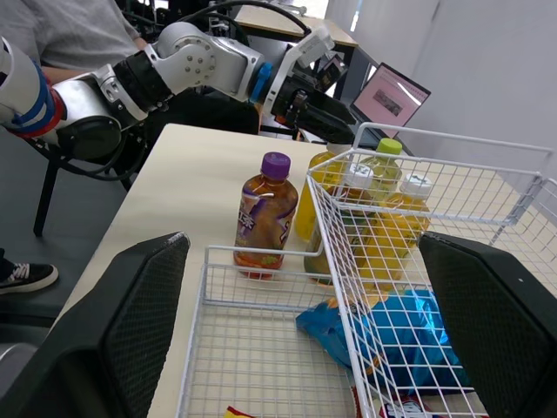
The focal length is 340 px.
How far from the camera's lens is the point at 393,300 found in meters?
0.276

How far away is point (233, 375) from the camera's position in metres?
0.307

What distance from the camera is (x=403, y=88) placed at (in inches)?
44.10

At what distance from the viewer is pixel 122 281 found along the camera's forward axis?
6.7 centimetres

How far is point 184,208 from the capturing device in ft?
1.628

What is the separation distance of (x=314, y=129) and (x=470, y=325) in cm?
33.3

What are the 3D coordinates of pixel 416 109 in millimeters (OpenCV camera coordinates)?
(428, -316, 1060)

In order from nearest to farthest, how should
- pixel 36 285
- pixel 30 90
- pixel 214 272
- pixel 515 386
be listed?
1. pixel 515 386
2. pixel 30 90
3. pixel 214 272
4. pixel 36 285

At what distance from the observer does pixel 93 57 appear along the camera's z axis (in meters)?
1.001

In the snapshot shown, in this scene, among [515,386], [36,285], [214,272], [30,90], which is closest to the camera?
[515,386]

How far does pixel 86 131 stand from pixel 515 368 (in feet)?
1.290

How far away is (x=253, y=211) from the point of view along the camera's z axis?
358mm

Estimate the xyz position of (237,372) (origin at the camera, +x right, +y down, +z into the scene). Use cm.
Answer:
(-3.9, 14.8, 31.1)

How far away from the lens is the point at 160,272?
0.077 m

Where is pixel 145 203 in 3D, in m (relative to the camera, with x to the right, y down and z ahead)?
(-0.193, -0.010, 0.489)

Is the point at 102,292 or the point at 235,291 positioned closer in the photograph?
the point at 102,292

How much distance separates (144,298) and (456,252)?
7.2 centimetres

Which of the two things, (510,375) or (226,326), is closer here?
(510,375)

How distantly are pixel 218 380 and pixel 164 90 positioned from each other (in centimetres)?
30.2

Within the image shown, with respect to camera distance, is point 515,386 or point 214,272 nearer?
point 515,386

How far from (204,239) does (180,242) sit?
0.368 m

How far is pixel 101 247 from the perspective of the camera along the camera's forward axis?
0.401 metres

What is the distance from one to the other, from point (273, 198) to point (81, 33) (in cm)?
95.7
